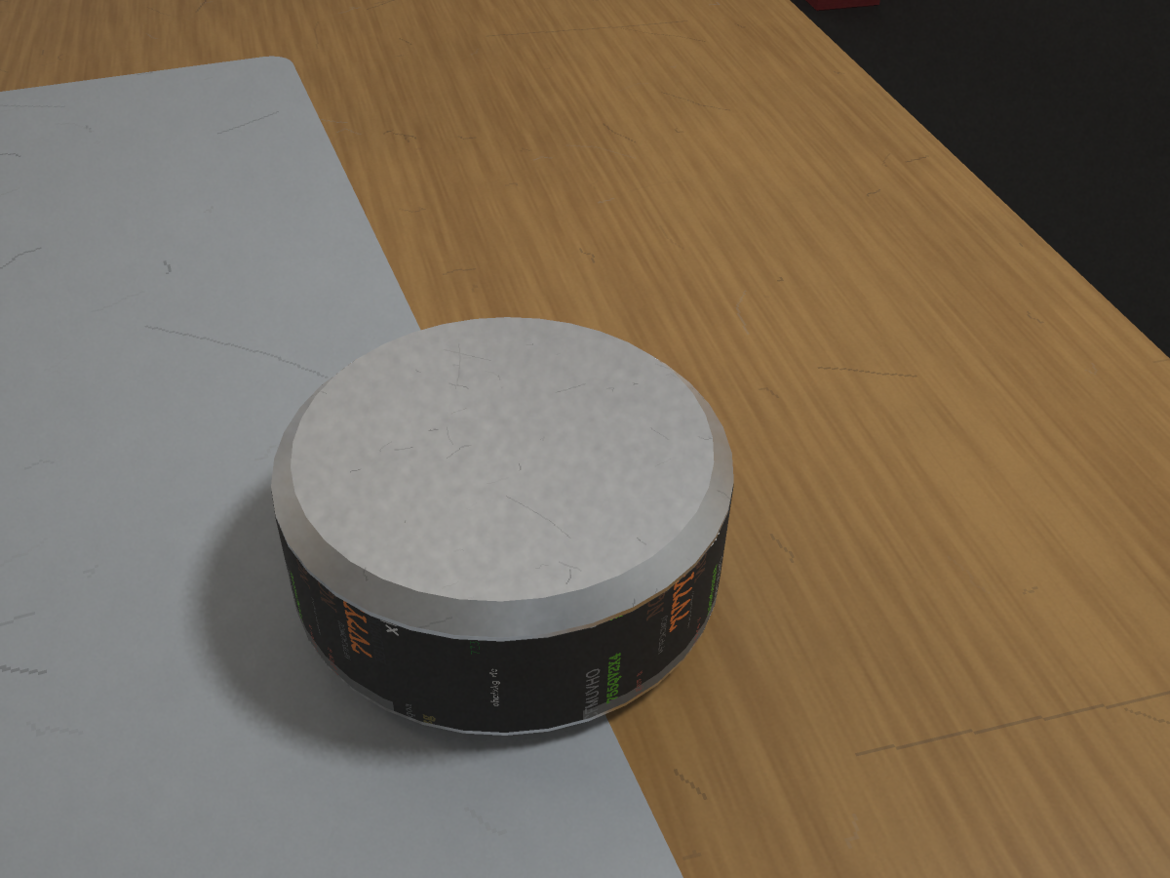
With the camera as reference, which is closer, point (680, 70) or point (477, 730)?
point (477, 730)

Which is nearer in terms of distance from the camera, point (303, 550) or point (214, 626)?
point (303, 550)

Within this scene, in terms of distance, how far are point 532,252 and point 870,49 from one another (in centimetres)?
244.6

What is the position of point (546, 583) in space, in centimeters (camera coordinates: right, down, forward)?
(-0.6, 2.3, 18.4)

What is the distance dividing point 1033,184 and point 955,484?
2.038 meters

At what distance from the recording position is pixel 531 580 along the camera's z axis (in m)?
0.185

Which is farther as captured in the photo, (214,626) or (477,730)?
(214,626)

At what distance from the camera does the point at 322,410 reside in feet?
0.707

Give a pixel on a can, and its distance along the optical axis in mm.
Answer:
(503,523), 194 mm

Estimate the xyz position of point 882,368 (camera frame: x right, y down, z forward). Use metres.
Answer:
(0.074, -0.018, 0.286)

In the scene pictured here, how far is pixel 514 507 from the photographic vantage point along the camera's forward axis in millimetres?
197

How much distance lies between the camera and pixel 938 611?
22.8 cm

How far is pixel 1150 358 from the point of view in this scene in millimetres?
291

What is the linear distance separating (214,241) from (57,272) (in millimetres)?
42

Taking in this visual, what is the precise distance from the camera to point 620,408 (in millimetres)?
218

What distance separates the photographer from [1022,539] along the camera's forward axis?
24.3 cm

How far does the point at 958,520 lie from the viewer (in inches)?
9.71

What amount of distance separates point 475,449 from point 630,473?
2.9 cm
